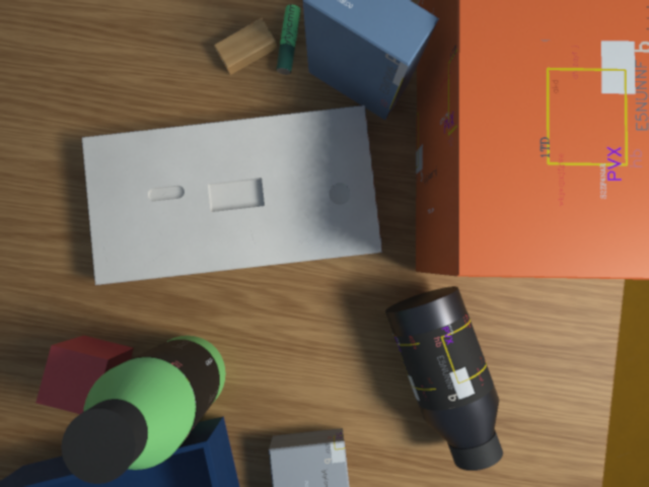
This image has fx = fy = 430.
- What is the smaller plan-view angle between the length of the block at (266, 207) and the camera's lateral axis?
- roughly 7 degrees
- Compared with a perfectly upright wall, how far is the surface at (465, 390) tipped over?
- roughly 85 degrees
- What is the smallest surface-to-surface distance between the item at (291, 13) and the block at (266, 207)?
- roughly 0.03 m
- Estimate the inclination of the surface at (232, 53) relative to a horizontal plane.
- roughly 0 degrees
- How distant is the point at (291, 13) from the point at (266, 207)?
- roughly 0.13 m
